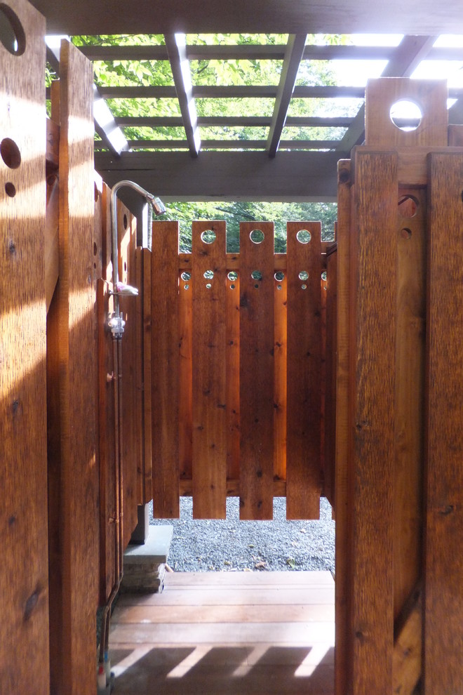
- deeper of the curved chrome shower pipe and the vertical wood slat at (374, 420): curved chrome shower pipe
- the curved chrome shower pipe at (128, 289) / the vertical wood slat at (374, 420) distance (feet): 3.3
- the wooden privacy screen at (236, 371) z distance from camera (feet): 8.1
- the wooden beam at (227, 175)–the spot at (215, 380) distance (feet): 3.9
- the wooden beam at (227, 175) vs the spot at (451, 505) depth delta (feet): 3.9
